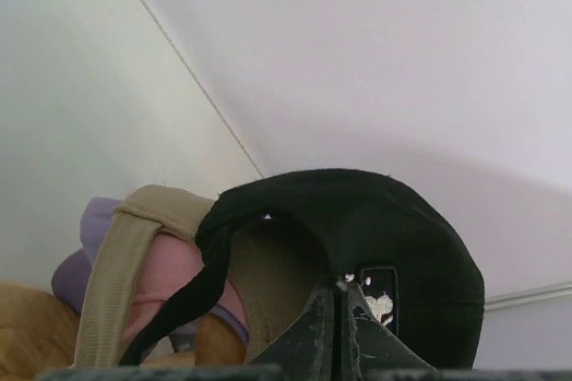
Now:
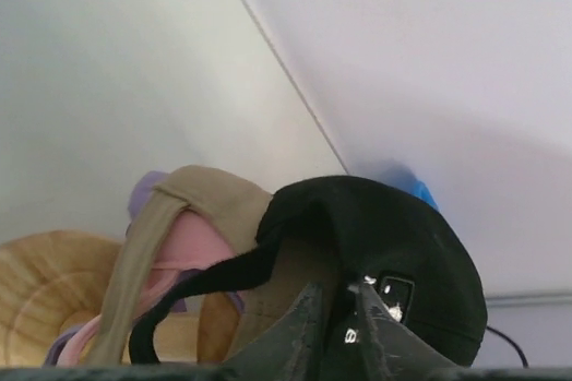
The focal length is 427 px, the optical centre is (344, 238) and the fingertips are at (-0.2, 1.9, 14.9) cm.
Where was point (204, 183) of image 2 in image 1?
[174, 202]
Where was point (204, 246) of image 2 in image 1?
[187, 271]
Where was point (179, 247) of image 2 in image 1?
[158, 275]
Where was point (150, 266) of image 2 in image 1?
[131, 299]
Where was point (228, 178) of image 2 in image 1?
[195, 197]
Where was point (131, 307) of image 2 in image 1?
[115, 348]
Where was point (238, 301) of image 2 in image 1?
[233, 320]
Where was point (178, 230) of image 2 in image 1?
[155, 256]
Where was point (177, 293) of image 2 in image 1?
[159, 327]
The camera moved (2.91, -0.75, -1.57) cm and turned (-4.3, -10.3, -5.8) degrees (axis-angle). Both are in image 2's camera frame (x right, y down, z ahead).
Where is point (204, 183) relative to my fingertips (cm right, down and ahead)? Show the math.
Same point in image 1: (174, 202)
Lens distortion: small
Corrected for the turn = (174, 202) rotated by (4.3, 10.3, 5.8) degrees = (262, 160)
Parallax in x = 262 - 204 = 58 px
Pixels from centre = 262 - 344 = -82 px
Depth = (focal length * move right - pixels from centre * move ahead) / parallax = (427 * 2.91 - (-82) * (-1.57)) / 58 = (1242.57 - 128.74) / 58 = 1113.83 / 58 = 19.2 cm
Right of the camera = (x - centre x) * depth / focal length = (204 - 344) * 19.2 / 427 = -6.3 cm
Down from the camera = (y - centre y) * depth / focal length = (183 - 238) * 19.2 / 427 = -2.5 cm
From the fingertips = (right, down, depth) - fingertips = (-6.3, -2.5, 19.2) - (-0.2, 1.9, 14.9) = (-6.1, -4.4, 4.3) cm
Between the fingers? no
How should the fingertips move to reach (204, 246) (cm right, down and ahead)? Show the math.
Same point in image 1: (187, 271)
Lens distortion: small
Corrected for the turn = (187, 271) rotated by (4.3, 10.3, 5.8) degrees = (269, 227)
Parallax in x = 269 - 204 = 65 px
Pixels from centre = 269 - 344 = -75 px
Depth = (focal length * move right - pixels from centre * move ahead) / parallax = (427 * 2.91 - (-75) * (-1.57)) / 65 = (1242.57 - 117.75) / 65 = 1124.82 / 65 = 17.3 cm
Right of the camera = (x - centre x) * depth / focal length = (204 - 344) * 17.3 / 427 = -5.7 cm
Down from the camera = (y - centre y) * depth / focal length = (246 - 238) * 17.3 / 427 = 0.3 cm
From the fingertips = (right, down, depth) - fingertips = (-5.7, 0.3, 17.3) - (-0.2, 1.9, 14.9) = (-5.5, -1.6, 2.4) cm
Between the fingers? no
